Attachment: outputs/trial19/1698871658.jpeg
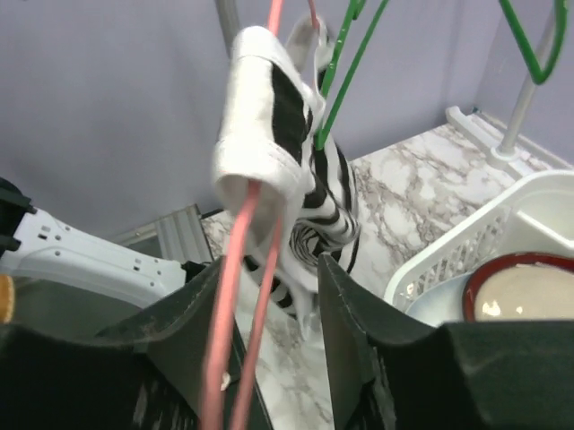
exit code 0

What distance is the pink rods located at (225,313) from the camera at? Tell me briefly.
Looks like 0.116 metres.
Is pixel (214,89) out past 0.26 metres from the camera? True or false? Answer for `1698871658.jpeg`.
True.
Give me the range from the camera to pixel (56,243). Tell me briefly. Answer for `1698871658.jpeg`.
Around 0.375 metres.
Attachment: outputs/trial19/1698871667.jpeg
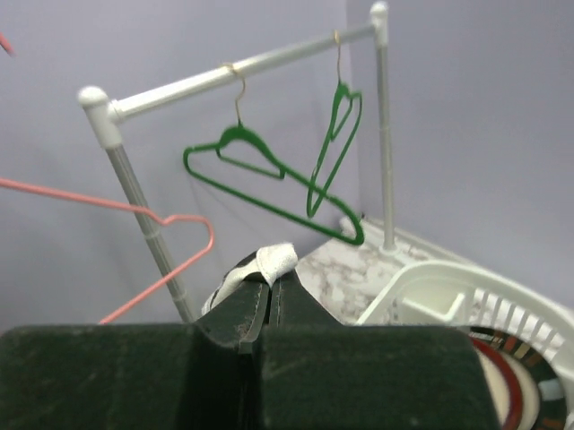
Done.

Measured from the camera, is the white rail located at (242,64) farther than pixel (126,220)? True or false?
False.
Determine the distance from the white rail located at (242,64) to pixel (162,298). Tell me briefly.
Straight line: 0.547 metres.
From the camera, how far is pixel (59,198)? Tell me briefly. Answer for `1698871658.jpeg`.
That's 0.634 metres.
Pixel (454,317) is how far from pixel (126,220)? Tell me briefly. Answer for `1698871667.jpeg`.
Looks like 0.631 metres.
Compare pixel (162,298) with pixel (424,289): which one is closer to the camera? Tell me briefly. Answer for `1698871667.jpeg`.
That's pixel (424,289).
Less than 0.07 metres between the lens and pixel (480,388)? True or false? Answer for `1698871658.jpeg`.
True.
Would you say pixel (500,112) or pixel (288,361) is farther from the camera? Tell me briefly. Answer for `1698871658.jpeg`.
Probably pixel (500,112).
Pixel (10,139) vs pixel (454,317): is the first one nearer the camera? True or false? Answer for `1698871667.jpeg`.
True.
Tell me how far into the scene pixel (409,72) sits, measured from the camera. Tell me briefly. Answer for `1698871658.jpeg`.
Approximately 0.749 metres.
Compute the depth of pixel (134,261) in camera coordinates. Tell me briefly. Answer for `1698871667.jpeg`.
About 0.715 metres.
